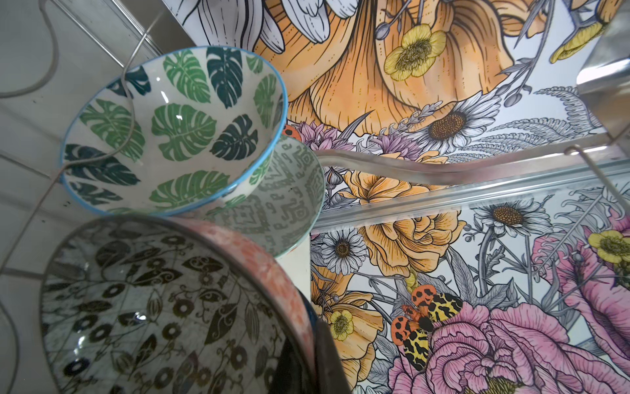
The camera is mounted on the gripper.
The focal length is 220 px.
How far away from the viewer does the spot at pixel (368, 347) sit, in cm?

around 47.2cm

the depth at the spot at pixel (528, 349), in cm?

around 38.3cm

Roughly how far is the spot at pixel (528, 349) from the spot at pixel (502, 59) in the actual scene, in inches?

around 17.3in

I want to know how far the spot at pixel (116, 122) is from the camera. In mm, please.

around 141mm

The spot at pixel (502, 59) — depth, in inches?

around 10.5in

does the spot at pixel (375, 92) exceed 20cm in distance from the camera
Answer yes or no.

yes

